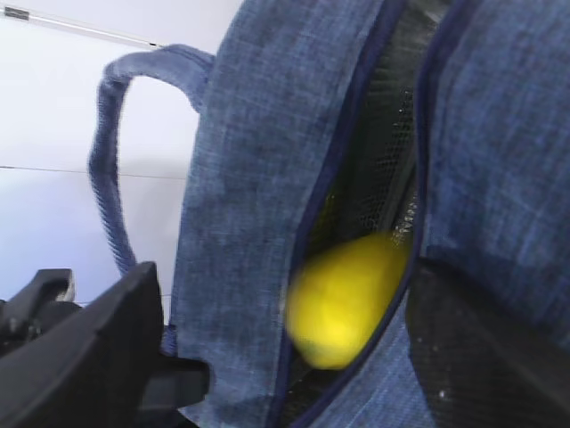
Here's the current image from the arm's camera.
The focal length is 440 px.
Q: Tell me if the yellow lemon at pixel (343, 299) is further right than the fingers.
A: yes
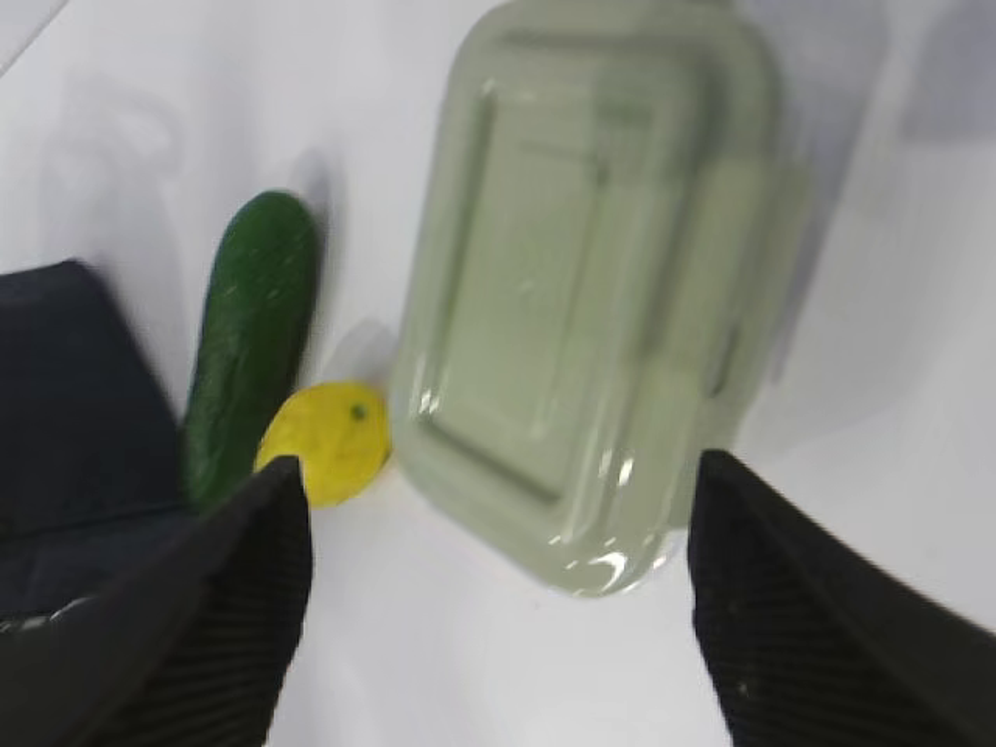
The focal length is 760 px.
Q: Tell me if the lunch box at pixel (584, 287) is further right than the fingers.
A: yes
